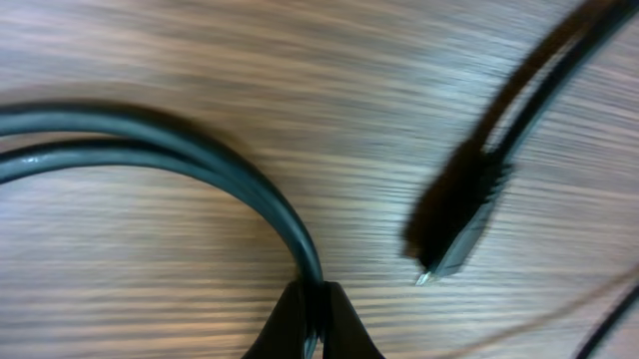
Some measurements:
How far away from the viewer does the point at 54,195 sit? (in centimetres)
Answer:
About 7.2 cm from the camera.
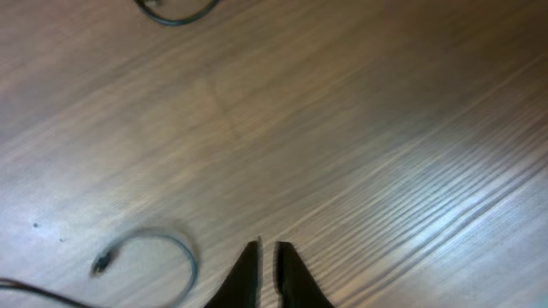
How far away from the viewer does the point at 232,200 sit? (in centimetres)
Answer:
About 34.9 cm from the camera.
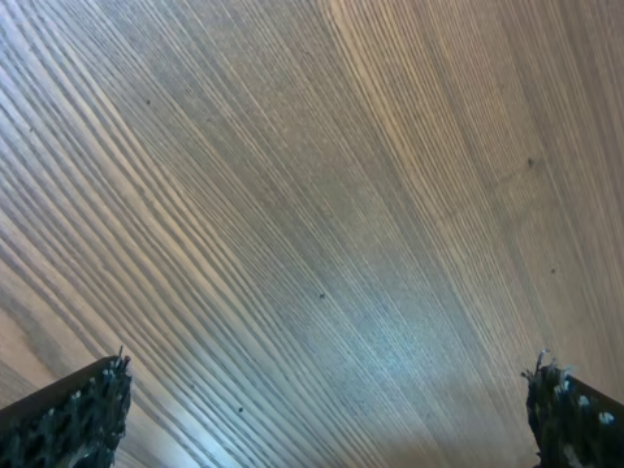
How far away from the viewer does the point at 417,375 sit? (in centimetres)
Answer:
About 34.6 cm from the camera.
